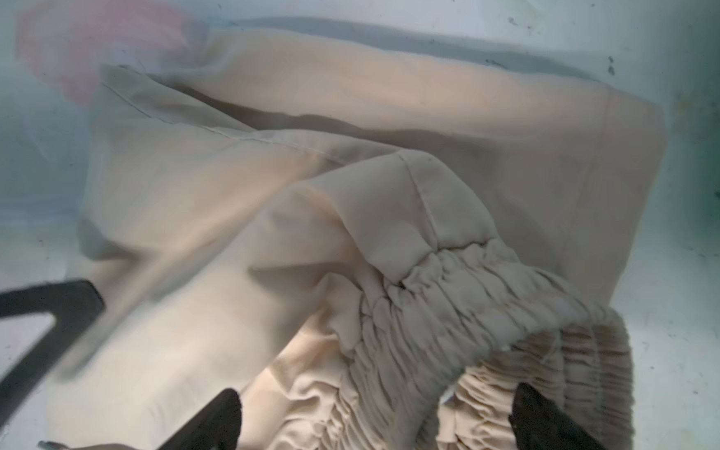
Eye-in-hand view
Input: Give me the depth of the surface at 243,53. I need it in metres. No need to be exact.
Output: about 0.17 m
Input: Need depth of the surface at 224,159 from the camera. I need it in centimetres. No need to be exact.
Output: about 14 cm
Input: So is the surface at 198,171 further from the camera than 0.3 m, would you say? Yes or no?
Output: no
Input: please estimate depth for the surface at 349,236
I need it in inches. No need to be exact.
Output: about 5 in
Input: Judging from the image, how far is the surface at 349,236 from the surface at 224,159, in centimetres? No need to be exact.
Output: about 7 cm
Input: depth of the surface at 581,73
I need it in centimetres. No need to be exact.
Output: about 14 cm
